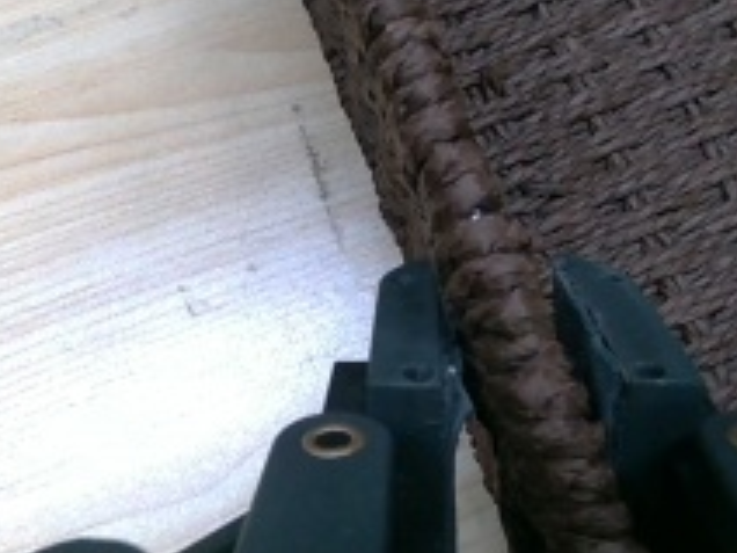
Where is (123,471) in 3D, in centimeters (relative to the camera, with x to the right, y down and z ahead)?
(-6.0, 4.8, 19.1)

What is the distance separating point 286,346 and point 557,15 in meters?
0.110

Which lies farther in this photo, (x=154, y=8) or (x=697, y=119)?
(x=154, y=8)

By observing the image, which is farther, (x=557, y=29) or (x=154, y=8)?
(x=154, y=8)

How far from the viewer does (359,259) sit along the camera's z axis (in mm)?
199

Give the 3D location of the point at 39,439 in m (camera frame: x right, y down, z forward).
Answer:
(-0.082, 0.041, 0.194)

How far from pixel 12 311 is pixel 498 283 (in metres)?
0.159

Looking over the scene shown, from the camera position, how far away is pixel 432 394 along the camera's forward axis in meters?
0.077

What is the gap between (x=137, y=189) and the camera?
0.209 metres

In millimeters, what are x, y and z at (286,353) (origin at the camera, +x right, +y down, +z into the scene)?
(-20, 20, 195)

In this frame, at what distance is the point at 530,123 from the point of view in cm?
18.5

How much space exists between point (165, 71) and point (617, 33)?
0.124 m

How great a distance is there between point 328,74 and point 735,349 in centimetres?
12.9

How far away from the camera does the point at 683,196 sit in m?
0.178

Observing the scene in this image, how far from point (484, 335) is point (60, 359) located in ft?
0.478

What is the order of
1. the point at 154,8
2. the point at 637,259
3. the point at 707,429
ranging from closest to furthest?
the point at 707,429, the point at 637,259, the point at 154,8

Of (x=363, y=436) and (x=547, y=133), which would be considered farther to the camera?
(x=547, y=133)

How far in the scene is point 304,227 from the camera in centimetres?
20.3

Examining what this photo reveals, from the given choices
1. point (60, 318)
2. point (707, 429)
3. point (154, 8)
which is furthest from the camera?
point (154, 8)

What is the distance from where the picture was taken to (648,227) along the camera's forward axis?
0.580ft

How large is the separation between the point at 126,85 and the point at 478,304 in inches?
6.38

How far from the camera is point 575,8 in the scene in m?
0.193

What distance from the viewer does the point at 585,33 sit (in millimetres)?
191
